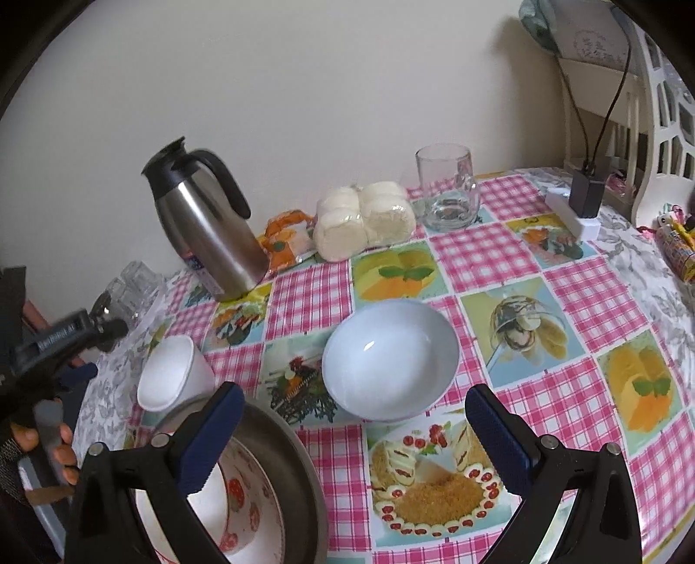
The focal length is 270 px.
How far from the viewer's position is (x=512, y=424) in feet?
0.24

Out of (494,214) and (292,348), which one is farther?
(494,214)

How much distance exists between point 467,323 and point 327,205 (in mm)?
260

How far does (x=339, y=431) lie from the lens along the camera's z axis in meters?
0.23

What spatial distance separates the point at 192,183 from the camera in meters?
0.30

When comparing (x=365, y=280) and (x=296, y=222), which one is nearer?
(x=365, y=280)

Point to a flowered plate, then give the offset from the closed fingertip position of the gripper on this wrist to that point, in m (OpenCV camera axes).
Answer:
(254, 516), offset (-0.085, 0.146, 0.036)

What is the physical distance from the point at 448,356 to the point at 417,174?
16.81 inches

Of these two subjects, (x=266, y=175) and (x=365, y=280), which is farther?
(x=266, y=175)

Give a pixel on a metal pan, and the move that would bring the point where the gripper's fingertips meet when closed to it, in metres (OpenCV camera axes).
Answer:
[282, 477], offset (-0.058, 0.105, 0.052)

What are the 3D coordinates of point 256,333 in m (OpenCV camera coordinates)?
(-0.132, 0.038, 0.352)

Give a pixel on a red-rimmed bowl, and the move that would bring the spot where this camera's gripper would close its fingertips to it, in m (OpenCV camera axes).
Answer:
(204,503), offset (-0.148, 0.161, 0.050)

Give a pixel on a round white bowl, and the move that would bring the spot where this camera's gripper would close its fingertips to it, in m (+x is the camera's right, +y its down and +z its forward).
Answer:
(390, 358), offset (0.035, 0.013, 0.119)

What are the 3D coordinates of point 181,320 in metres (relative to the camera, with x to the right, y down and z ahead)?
(-0.328, 0.029, 0.436)

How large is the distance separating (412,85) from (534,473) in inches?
21.98

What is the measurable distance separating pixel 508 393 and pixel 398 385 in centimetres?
10.5

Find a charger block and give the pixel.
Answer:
(584,198)

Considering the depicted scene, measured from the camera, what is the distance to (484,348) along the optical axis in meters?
0.24

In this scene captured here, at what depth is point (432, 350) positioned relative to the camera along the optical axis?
23.1 centimetres

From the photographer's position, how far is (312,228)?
0.44m

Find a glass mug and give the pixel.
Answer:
[448,193]

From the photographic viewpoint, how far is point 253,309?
38.7cm

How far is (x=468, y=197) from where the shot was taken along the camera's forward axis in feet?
1.05
